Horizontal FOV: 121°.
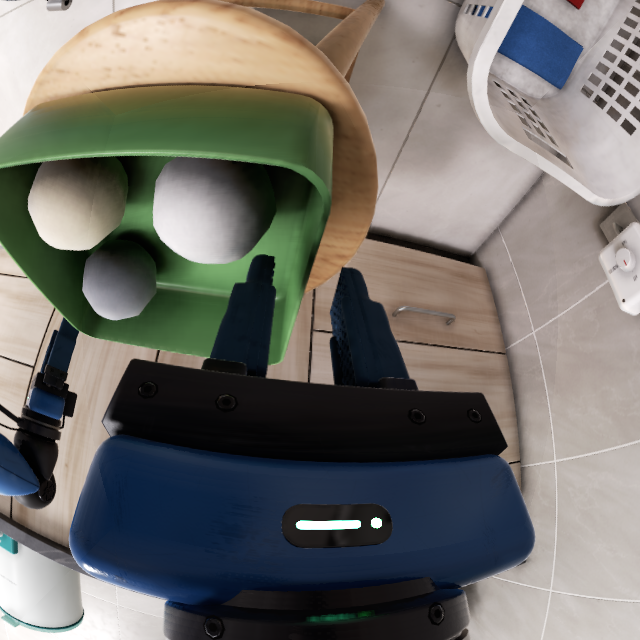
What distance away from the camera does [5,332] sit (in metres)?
0.410

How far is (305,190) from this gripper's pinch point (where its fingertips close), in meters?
0.065

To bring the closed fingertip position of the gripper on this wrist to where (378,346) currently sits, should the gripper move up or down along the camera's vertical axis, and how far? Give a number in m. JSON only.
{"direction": "down", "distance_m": 0.026}

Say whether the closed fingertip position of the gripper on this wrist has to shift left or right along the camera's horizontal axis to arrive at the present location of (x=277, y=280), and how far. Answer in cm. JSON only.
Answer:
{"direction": "left", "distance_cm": 2.9}

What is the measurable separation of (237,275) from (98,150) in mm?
182

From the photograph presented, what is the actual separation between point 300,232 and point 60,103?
17.9 centimetres

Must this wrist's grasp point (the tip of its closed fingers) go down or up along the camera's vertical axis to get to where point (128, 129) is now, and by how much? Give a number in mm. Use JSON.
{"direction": "up", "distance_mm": 55}

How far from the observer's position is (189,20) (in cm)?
7.9

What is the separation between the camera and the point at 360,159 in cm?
15.4

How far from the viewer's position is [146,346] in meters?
0.240

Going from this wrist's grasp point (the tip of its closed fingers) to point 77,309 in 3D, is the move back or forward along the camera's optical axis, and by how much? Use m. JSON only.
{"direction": "forward", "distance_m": 0.061}

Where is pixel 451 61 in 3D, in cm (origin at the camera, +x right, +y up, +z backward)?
(24.1, 47.3, -37.3)

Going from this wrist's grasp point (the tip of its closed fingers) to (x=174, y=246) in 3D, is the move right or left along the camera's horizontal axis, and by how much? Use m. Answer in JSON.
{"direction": "left", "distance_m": 0.061}

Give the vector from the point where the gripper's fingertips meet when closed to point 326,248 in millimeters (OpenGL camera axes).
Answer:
(13, 37, -74)

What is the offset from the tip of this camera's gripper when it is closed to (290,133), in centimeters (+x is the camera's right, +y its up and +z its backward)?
(-0.3, 5.0, 5.7)

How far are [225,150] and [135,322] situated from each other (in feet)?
0.734

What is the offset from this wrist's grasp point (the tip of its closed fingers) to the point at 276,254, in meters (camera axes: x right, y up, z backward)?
(-0.026, 0.033, -0.078)

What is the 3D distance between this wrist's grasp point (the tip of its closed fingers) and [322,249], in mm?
84

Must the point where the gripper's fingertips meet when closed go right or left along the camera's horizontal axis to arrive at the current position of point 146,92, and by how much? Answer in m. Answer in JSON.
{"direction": "left", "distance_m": 0.075}

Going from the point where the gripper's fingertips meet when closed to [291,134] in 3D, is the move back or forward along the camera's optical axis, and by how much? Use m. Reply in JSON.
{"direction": "back", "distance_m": 0.057}
